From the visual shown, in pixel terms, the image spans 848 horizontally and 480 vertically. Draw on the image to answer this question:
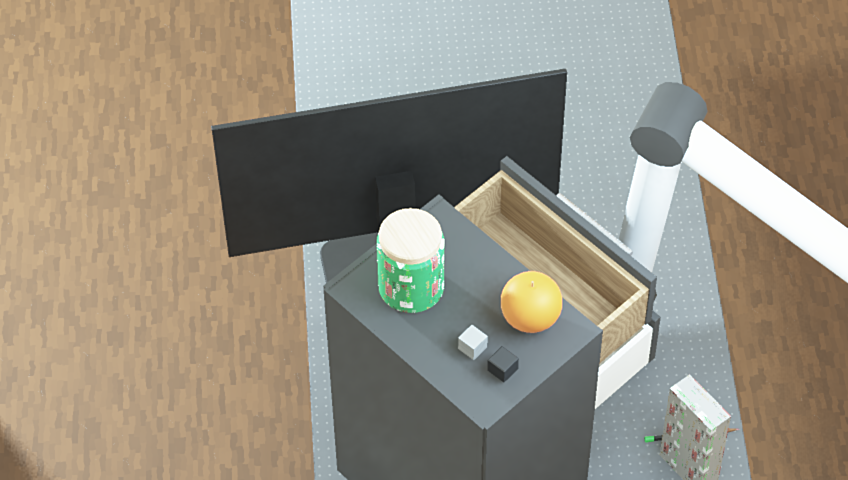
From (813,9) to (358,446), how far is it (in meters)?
2.086

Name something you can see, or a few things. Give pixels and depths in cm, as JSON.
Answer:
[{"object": "jar", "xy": [410, 260], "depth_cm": 293.3}, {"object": "cube", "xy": [472, 342], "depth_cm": 297.5}]

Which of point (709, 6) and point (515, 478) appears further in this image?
point (709, 6)

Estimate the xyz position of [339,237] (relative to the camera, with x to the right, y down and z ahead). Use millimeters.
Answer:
(-128, -4, 3526)

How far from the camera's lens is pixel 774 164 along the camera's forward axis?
15.648 feet

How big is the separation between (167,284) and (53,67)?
0.622m

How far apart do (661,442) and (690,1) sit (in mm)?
1801

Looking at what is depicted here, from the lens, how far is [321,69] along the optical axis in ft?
12.771

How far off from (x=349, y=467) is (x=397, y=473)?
6.16 inches

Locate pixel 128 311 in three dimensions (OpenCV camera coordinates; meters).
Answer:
(-0.583, 0.141, 4.573)

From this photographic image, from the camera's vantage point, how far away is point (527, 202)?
3185 millimetres

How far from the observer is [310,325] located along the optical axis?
3600 millimetres

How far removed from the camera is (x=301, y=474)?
14.308ft

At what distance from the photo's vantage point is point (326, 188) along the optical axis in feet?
11.213

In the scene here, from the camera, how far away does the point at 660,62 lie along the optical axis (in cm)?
389.6

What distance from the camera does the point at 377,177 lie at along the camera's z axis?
11.203ft

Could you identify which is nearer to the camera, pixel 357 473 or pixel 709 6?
pixel 357 473

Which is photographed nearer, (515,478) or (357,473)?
(515,478)
